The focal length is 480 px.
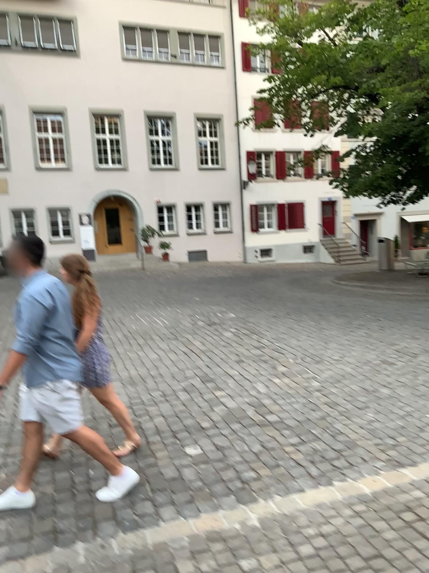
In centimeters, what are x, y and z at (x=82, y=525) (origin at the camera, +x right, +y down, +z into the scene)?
(-82, 149, 295)

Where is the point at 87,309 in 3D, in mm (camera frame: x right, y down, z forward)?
(-961, 180, 3576)

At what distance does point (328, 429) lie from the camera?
413 centimetres

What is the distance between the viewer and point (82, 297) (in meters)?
3.58

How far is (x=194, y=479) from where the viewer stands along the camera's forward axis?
3.44 meters

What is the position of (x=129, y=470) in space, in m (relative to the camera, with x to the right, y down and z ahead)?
(-0.63, 1.35, 3.49)

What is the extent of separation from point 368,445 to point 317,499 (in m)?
0.90

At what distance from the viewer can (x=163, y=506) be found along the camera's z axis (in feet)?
10.3

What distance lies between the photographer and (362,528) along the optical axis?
9.30 ft

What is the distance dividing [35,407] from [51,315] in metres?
0.65

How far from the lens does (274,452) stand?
3783 millimetres

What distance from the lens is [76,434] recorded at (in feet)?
10.4

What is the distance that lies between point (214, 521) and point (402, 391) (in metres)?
2.78

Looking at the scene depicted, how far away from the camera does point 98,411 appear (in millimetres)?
4625

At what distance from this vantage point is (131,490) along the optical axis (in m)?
3.28
